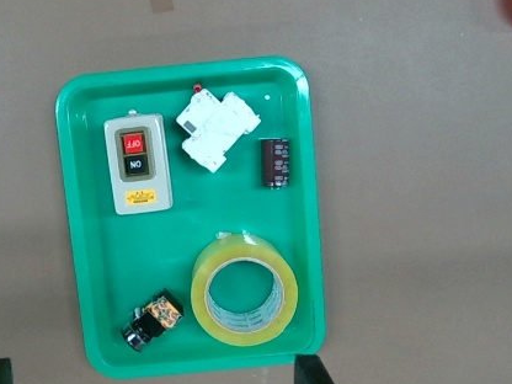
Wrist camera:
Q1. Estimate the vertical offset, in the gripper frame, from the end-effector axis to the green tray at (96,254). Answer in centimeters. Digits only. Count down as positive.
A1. 4.5

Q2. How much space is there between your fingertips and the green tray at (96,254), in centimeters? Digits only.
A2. 37.1

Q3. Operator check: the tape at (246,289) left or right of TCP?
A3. right

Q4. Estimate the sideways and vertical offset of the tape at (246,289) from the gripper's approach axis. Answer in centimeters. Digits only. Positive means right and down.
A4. [7.8, 8.9]

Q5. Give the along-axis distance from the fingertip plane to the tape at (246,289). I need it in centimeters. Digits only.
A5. 37.0

